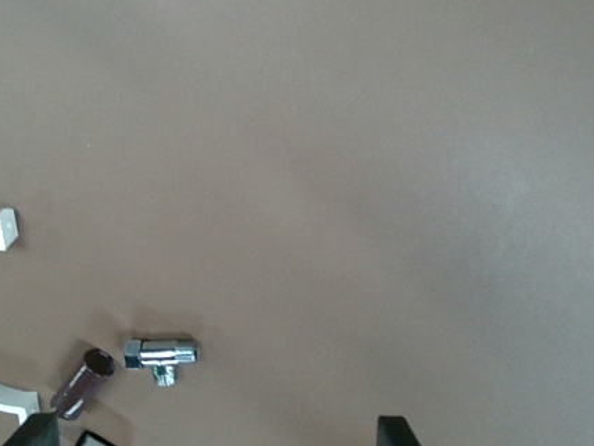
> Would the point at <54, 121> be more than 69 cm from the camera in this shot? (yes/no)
no
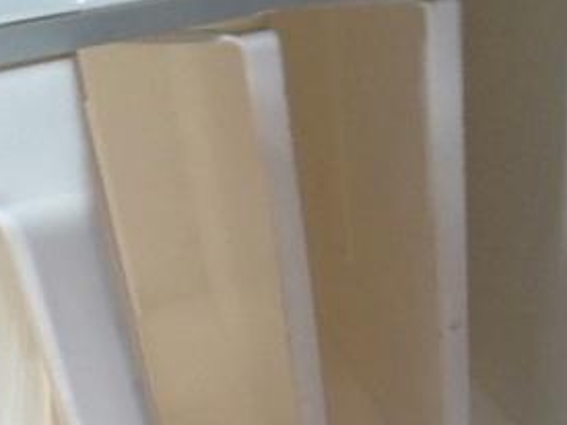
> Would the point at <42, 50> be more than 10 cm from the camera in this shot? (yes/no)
yes
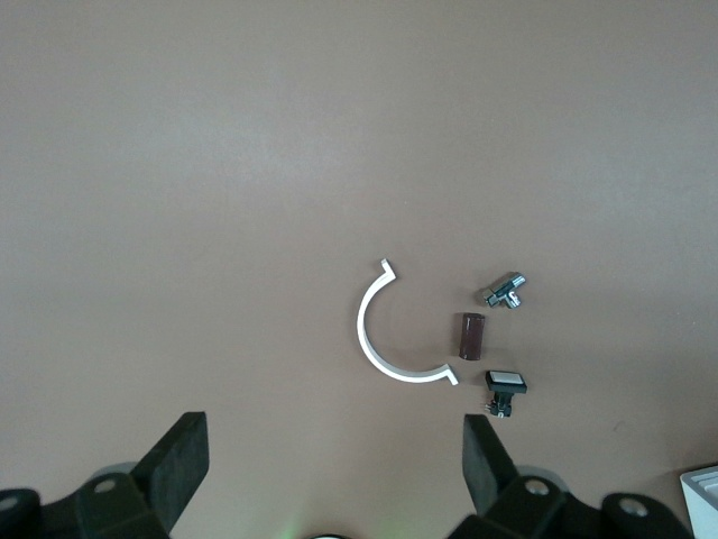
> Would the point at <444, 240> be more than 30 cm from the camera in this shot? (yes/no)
yes
